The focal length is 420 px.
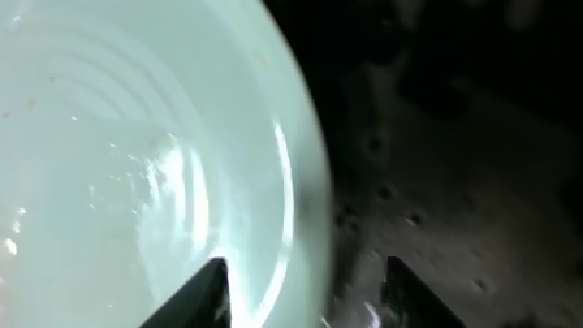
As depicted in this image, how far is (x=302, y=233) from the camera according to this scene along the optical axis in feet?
0.391

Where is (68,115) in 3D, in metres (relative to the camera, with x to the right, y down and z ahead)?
(-0.069, -0.015, 0.131)

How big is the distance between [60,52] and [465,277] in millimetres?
133

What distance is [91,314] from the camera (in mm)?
143

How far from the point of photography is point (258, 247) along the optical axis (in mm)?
124

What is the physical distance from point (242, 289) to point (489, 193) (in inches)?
2.92

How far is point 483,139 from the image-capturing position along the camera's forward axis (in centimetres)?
10.3

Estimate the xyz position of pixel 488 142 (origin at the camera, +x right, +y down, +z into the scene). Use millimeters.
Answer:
(49, -5, 103)

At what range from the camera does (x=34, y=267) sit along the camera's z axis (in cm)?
14.6

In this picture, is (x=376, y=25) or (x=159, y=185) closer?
(x=376, y=25)

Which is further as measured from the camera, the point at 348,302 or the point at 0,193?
the point at 0,193

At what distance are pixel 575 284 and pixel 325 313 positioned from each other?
65mm

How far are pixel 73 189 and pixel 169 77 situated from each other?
50 mm

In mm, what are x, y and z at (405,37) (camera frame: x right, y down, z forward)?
(28, -32, 103)

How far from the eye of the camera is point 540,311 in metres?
0.108

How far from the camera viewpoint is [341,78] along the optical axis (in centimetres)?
10.9

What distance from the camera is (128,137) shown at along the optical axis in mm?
127

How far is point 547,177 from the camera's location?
0.101m

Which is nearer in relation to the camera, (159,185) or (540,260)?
(540,260)

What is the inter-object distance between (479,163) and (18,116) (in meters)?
0.139

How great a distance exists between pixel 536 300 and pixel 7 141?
164 millimetres
